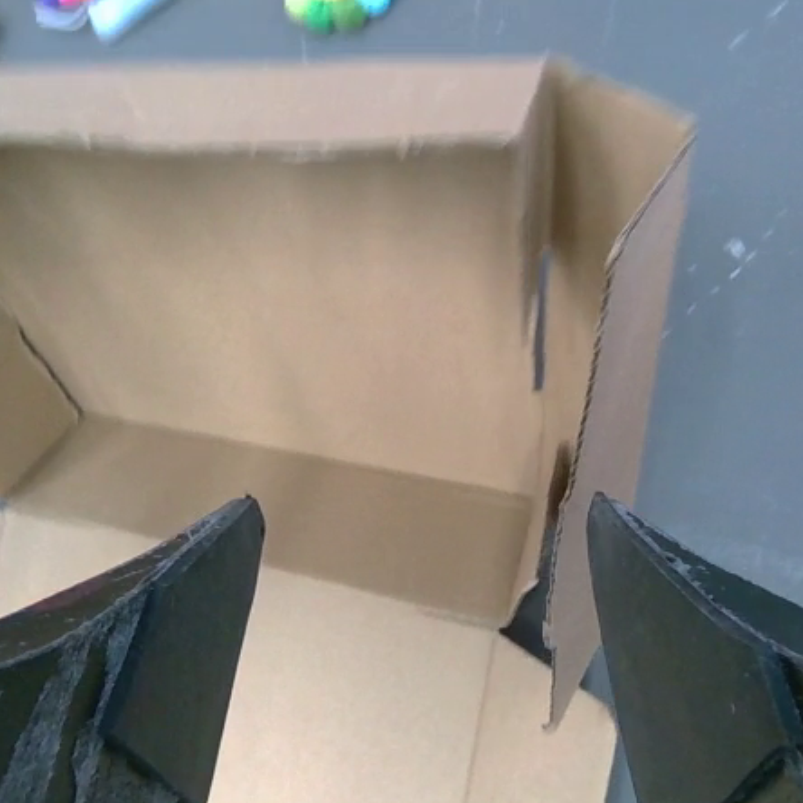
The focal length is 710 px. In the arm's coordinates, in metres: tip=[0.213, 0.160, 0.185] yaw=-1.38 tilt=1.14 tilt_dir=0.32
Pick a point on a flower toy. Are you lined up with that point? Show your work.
Flower toy: pixel (346, 11)
Spot straight below the gripper: (526, 557)
Error right in the image: about -0.088 m
Error up in the image: about 0.289 m
Image right, in the arm's axes = (cos(yaw), sin(yaw)) = (cos(-1.38), sin(-1.38)) = (0.190, -0.982)
Image up, in the arm's axes = (-sin(yaw), cos(yaw)) = (0.982, 0.190)
Move = error right * image right + error up * image up = -0.088 * (0.190, -0.982) + 0.289 * (0.982, 0.190) = (0.267, 0.141) m
Target = tip + move = (0.213, 0.160) + (0.267, 0.141) = (0.480, 0.301) m
Length of the move = sqrt(0.267^2 + 0.141^2) = 0.302 m
Lined up (within 0.02 m)? 0.302 >= 0.02, so no
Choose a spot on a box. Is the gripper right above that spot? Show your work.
Box: pixel (185, 288)
Spot straight below the gripper: (526, 557)
Error right in the image: about -0.126 m
Error up in the image: about 0.105 m
Image right, in the arm's axes = (cos(yaw), sin(yaw)) = (cos(-1.38), sin(-1.38)) = (0.190, -0.982)
Image up, in the arm's axes = (-sin(yaw), cos(yaw)) = (0.982, 0.190)
Move = error right * image right + error up * image up = -0.126 * (0.190, -0.982) + 0.105 * (0.982, 0.190) = (0.079, 0.144) m
Target = tip + move = (0.213, 0.160) + (0.079, 0.144) = (0.292, 0.304) m
Length of the move = sqrt(0.079^2 + 0.144^2) = 0.164 m
Lined up (within 0.02 m)? 0.164 >= 0.02, so no
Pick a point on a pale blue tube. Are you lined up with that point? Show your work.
Pale blue tube: pixel (129, 4)
Spot straight below the gripper: (526, 557)
Error right in the image: about -0.224 m
Error up in the image: about 0.321 m
Image right, in the arm's axes = (cos(yaw), sin(yaw)) = (cos(-1.38), sin(-1.38)) = (0.190, -0.982)
Image up, in the arm's axes = (-sin(yaw), cos(yaw)) = (0.982, 0.190)
Move = error right * image right + error up * image up = -0.224 * (0.190, -0.982) + 0.321 * (0.982, 0.190) = (0.273, 0.281) m
Target = tip + move = (0.213, 0.160) + (0.273, 0.281) = (0.486, 0.441) m
Length of the move = sqrt(0.273^2 + 0.281^2) = 0.392 m
Lined up (within 0.02 m)? 0.392 >= 0.02, so no
